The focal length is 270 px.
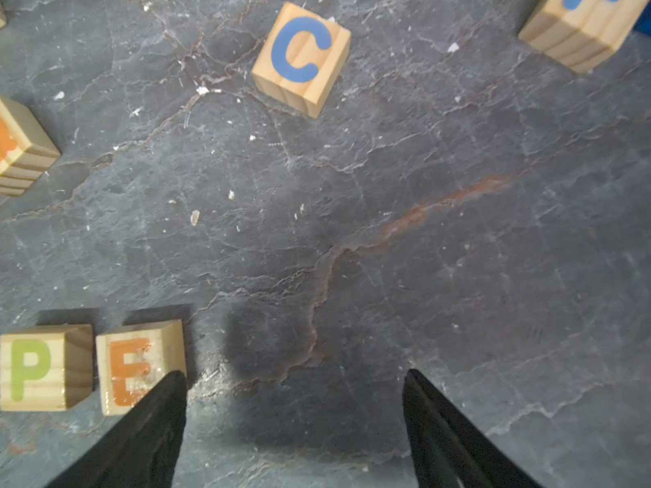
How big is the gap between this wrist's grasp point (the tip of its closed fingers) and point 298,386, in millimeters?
24

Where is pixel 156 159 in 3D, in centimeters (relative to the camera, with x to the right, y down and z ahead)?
(-7.9, -3.7, 11.9)

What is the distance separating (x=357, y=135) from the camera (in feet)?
0.398

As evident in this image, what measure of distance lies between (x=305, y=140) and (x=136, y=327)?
10.5 cm

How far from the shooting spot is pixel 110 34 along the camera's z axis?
4.69 inches

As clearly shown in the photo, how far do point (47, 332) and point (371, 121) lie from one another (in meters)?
0.161

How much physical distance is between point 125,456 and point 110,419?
0.273 ft

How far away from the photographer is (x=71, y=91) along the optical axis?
0.118 m

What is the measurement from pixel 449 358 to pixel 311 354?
0.187ft

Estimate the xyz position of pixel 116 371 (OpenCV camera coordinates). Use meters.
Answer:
(-0.084, 0.047, 0.101)

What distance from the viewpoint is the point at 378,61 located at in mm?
122

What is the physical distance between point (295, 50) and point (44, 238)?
14.2cm

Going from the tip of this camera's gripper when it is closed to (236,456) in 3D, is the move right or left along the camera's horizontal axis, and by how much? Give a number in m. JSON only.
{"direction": "left", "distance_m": 0.029}

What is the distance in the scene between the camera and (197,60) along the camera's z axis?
0.394ft

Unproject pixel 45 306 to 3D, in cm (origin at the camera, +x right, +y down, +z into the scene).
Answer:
(-13.3, 2.8, 11.5)

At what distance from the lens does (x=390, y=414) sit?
119 millimetres

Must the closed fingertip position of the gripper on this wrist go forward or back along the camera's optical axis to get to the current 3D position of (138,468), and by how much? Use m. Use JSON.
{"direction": "back", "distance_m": 0.034}

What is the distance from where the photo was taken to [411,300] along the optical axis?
0.120 m

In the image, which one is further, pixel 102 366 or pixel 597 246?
pixel 597 246

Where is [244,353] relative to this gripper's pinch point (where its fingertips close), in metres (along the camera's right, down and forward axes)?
(-0.026, -0.003, 0.022)

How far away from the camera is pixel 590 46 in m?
0.113

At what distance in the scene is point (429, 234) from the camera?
12.1 cm

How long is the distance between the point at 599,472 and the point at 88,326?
21.8 cm
